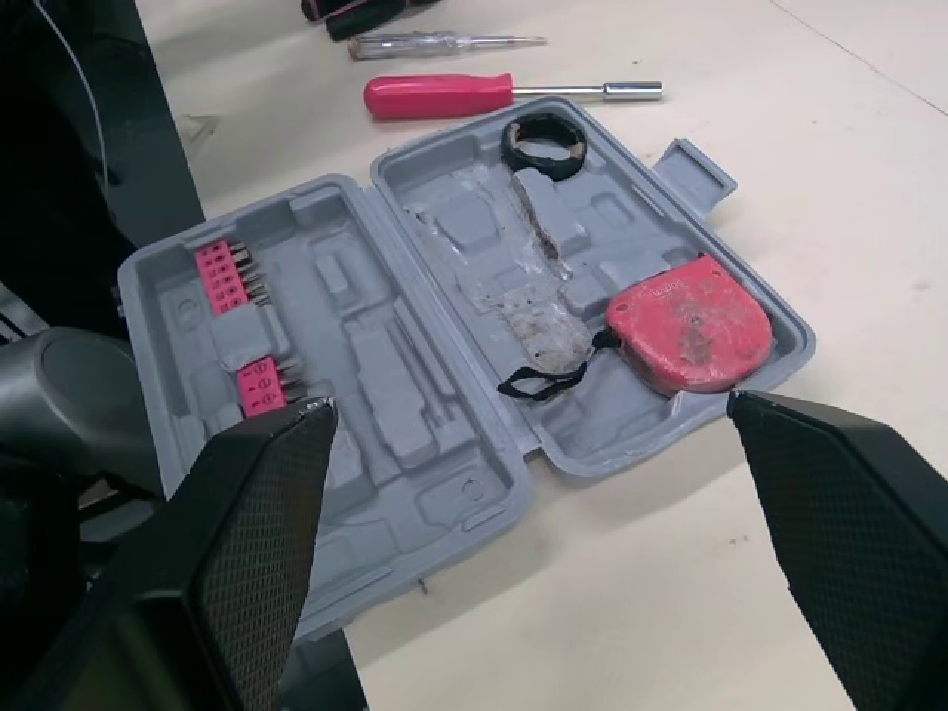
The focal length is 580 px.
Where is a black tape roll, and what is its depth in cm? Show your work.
Position in the image: (535, 126)
Opposite edges: (504, 134), (586, 155)
Apparent span = sqrt((586 - 504)^2 + (155 - 134)^2) = 85 px
Real span ≈ 4.5 cm
Depth = focal length * real span / apparent span = 580 * 4.5 / 85 = 30.7 cm
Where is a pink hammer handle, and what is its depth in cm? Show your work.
Position in the image: (425, 95)
Opposite edges: (365, 98), (511, 93)
Apparent span = sqrt((511 - 365)^2 + (98 - 93)^2) = 146 px
Real span ≈ 8.6 cm
Depth = focal length * real span / apparent span = 580 * 8.6 / 146 = 34.2 cm
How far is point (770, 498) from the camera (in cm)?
9.0
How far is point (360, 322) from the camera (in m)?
0.259
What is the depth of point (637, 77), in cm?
37.0
